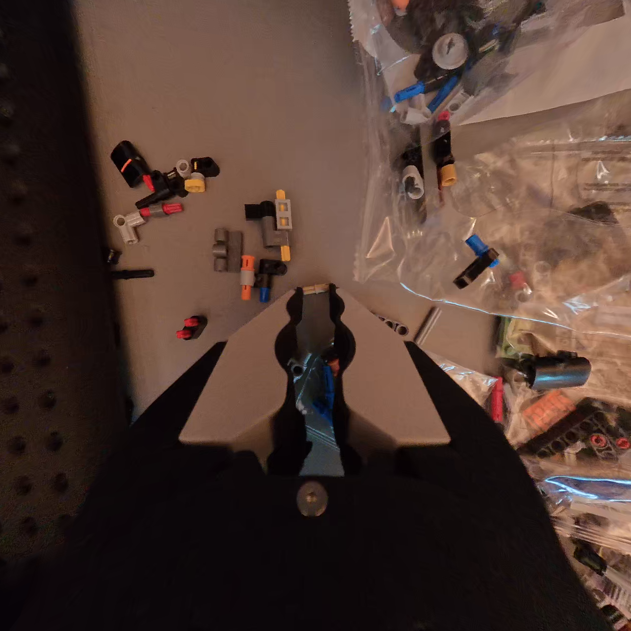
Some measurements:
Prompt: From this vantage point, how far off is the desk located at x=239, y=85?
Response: 0.160 metres.

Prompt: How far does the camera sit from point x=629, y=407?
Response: 0.123 metres.

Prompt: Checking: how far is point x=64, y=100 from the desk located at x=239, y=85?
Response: 0.098 metres.

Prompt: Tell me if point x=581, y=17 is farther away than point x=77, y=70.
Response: No.

